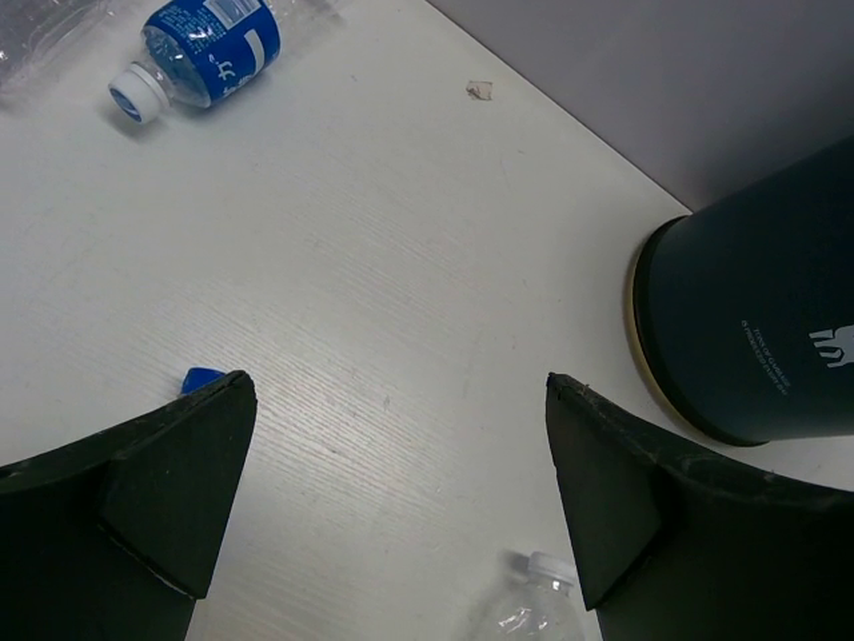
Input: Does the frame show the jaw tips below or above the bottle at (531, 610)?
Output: Above.
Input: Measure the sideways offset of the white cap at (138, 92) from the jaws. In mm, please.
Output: 172 millimetres to the left.
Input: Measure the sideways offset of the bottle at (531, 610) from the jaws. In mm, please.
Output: 88 millimetres to the right.
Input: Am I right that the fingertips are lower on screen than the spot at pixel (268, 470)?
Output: No.
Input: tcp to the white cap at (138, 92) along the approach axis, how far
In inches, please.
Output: 9.3 inches.
